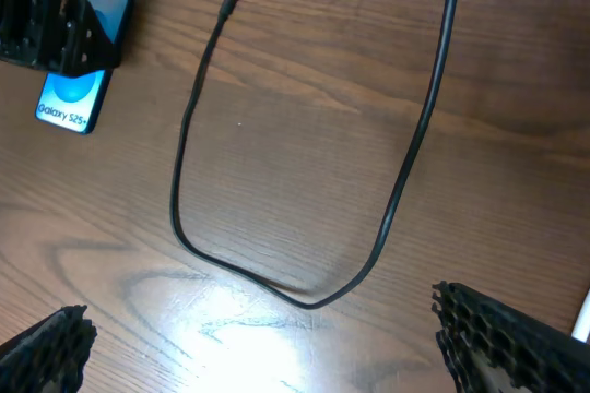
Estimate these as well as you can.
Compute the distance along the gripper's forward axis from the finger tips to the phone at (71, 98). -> about 29.7 centimetres
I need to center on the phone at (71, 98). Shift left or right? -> left
